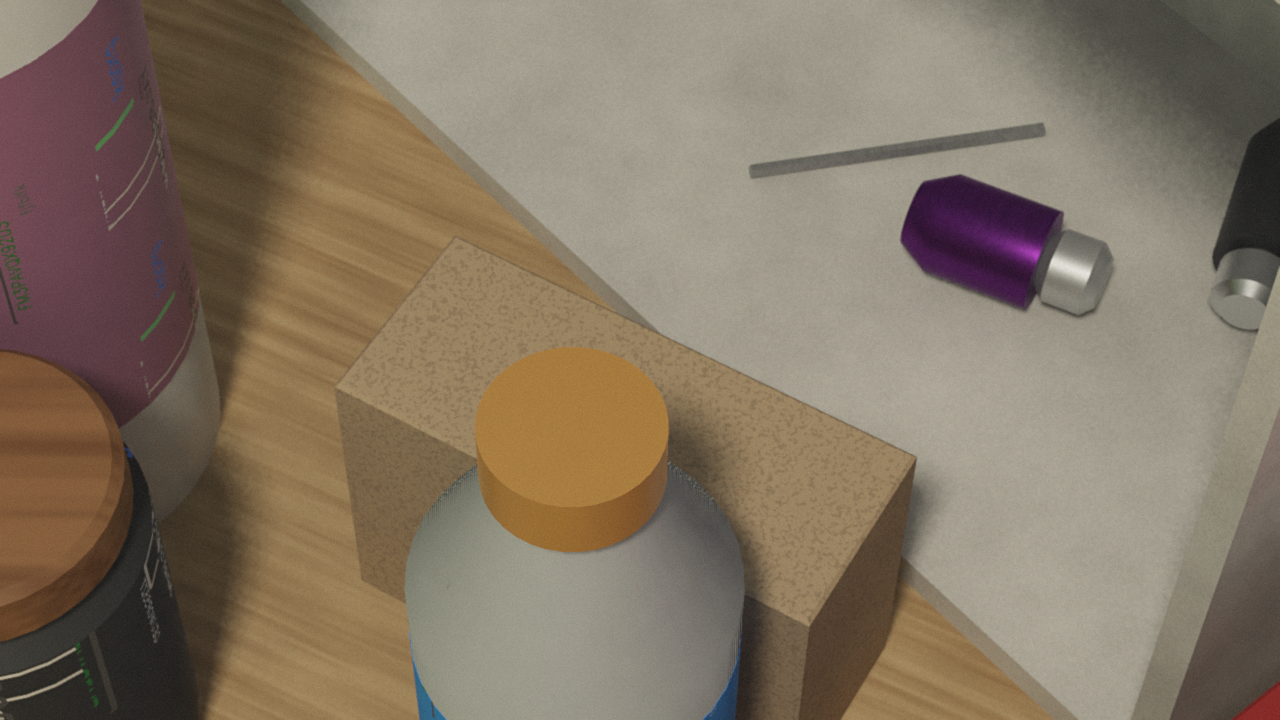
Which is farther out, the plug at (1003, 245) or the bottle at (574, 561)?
the plug
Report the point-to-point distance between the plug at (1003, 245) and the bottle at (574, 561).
20.0 centimeters
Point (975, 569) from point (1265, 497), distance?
11.5 centimeters
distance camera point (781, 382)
60.3 centimeters
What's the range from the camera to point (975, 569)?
57.5 centimeters
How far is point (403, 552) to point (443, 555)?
11.4 centimeters
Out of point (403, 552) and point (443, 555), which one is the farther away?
point (403, 552)
